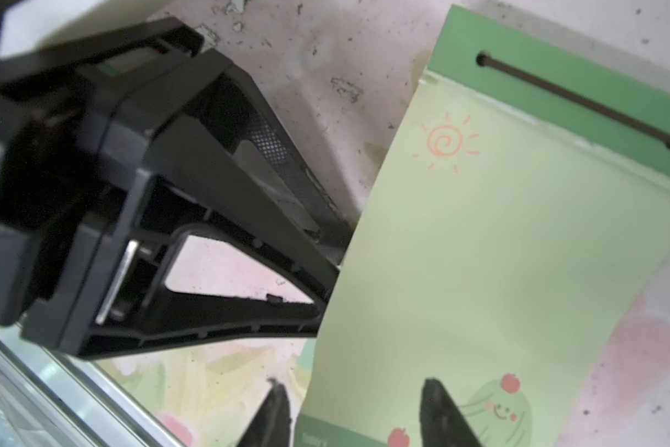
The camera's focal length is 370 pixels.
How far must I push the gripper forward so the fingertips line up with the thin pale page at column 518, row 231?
4.4 centimeters.
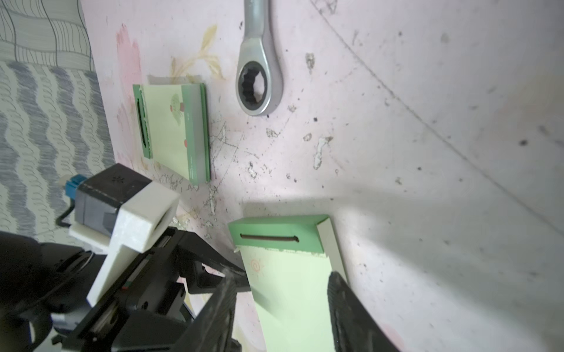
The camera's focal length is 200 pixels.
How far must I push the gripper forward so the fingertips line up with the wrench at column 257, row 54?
7.6 centimeters.
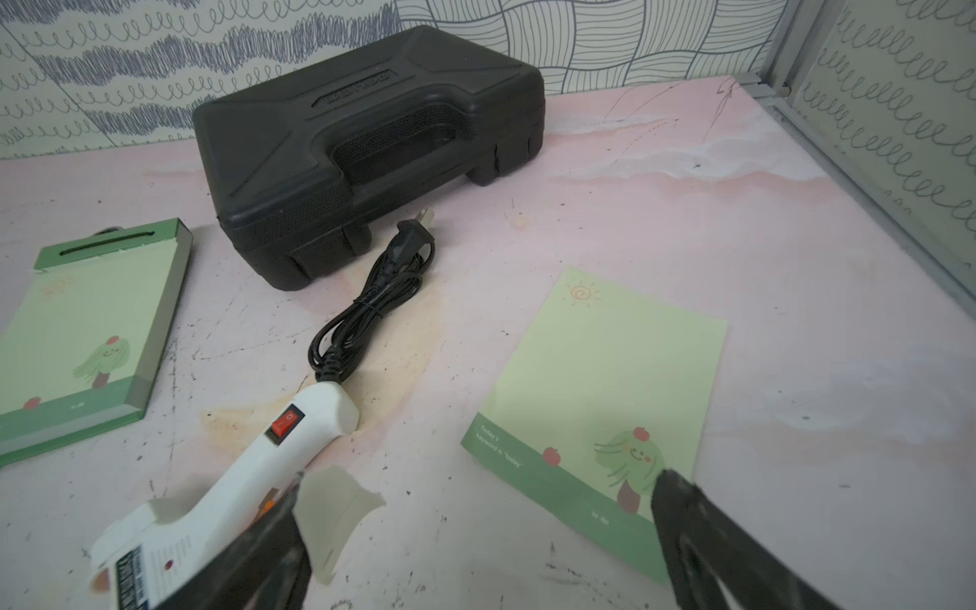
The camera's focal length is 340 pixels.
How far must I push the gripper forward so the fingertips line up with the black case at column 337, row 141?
18.1 centimeters.
